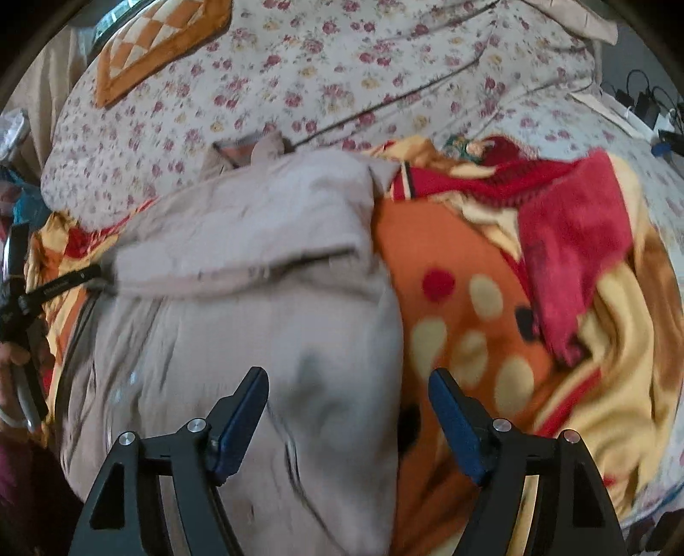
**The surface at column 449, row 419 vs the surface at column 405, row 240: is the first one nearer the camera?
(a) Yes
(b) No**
a

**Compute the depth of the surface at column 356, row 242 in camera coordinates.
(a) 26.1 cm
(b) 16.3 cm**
b

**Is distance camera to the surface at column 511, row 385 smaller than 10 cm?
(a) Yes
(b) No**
b

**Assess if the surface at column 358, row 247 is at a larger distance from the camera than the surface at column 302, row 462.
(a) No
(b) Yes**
b

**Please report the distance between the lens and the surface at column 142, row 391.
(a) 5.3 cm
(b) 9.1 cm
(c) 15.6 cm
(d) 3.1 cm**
c

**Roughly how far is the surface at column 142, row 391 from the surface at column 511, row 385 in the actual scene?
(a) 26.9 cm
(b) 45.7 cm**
a

